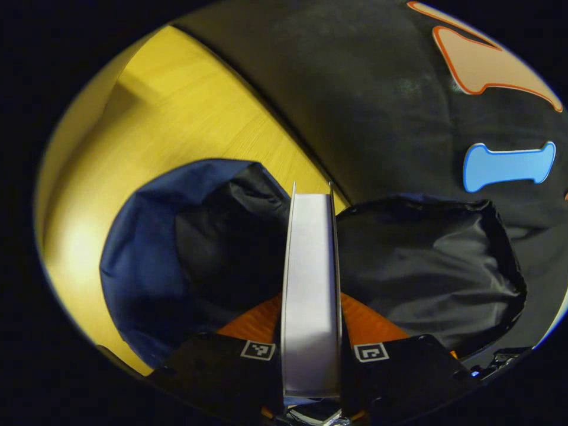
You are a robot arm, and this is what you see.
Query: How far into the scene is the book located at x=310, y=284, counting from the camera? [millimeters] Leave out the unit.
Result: 100
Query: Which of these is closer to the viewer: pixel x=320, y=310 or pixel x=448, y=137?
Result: pixel x=320, y=310
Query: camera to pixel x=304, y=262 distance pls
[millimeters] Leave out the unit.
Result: 110
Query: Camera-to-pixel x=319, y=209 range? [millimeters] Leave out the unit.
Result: 137
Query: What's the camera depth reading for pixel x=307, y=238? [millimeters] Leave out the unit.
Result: 122
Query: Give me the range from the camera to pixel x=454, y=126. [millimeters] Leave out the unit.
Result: 165
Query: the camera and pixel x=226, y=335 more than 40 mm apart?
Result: Yep
